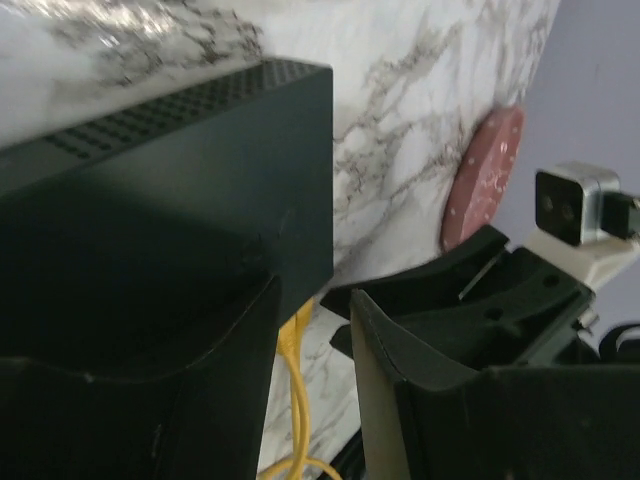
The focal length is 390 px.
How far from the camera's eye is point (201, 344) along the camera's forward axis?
0.085 m

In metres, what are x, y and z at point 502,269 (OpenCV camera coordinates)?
(0.111, 0.015, 0.241)

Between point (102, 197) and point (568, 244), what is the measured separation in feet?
0.788

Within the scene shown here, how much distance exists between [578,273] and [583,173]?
55mm

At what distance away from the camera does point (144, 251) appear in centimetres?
9.6

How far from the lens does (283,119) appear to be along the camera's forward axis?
12.2 cm

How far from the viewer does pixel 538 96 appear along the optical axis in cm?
58.7

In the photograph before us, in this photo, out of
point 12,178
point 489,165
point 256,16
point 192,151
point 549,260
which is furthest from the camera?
point 489,165

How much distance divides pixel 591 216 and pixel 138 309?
0.226 metres

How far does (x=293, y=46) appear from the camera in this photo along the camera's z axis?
15.0 cm

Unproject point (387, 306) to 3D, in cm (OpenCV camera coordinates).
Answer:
(4.0, 3.8, 24.4)

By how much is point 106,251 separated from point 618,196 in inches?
9.25

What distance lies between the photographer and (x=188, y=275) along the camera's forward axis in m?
0.111

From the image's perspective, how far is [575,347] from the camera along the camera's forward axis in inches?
8.97

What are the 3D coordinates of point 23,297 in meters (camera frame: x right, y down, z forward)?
(-0.059, 0.010, 0.076)

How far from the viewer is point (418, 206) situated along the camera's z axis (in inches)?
13.53

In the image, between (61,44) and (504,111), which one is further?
(504,111)

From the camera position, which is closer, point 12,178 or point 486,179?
point 12,178

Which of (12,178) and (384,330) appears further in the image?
(384,330)

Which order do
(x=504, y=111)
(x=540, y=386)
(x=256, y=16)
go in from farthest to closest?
1. (x=504, y=111)
2. (x=256, y=16)
3. (x=540, y=386)

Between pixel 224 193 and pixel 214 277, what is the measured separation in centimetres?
2.7

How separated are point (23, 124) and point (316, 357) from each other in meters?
0.229

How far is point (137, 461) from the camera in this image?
4.9 cm
